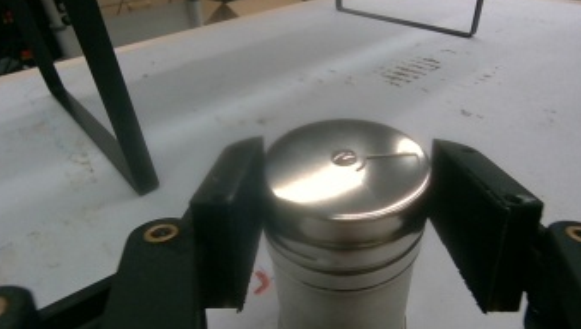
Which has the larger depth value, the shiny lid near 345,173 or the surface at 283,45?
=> surface at 283,45
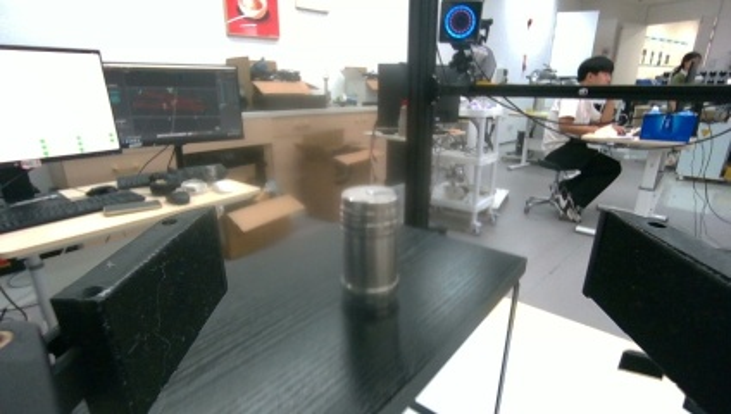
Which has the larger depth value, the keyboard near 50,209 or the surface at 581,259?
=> surface at 581,259
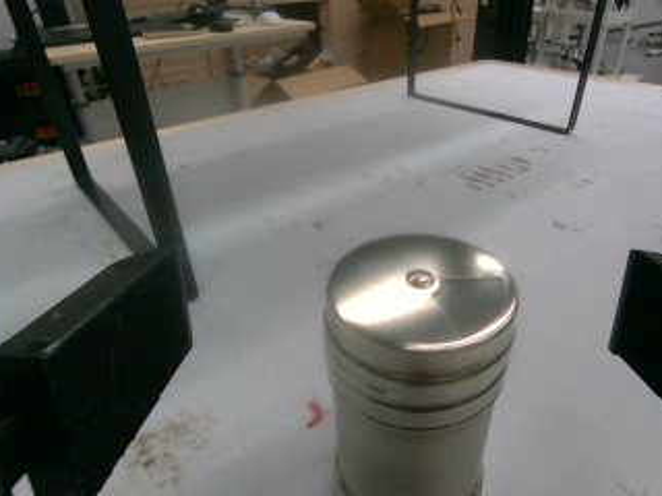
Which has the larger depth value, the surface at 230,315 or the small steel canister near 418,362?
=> surface at 230,315
